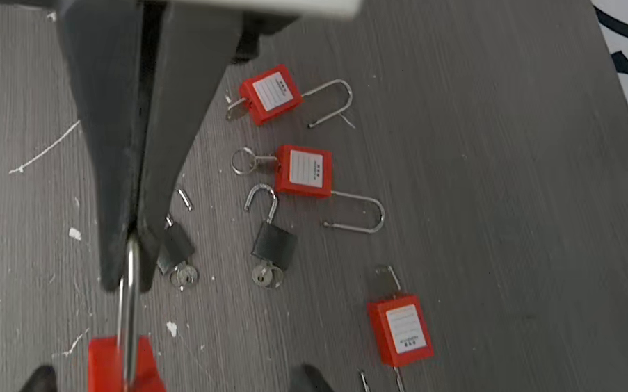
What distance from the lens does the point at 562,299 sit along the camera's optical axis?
0.534m

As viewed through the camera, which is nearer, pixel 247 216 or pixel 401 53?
pixel 247 216

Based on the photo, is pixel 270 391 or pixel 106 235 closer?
pixel 106 235

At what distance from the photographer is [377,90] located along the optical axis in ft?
1.632

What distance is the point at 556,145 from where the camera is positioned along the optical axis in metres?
0.571

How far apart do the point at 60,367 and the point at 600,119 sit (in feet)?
1.925

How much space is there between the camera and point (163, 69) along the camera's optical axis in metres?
0.112

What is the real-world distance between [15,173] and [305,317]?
0.269 metres

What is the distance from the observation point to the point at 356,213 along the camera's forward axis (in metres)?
0.463

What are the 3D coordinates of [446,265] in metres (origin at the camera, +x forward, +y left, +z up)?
(0.491, -0.111, -0.055)

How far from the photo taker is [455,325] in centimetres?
48.3

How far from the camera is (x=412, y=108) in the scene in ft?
1.671

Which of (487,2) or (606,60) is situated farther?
(606,60)

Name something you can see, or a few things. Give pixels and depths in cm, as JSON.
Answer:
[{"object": "steel shackle", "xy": [129, 313], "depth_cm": 12.6}]

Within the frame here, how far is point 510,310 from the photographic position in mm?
509

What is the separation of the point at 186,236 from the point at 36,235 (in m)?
0.123

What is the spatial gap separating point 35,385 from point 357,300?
37.5 cm

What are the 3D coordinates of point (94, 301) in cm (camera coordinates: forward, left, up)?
(35.5, 17.4, -8.0)
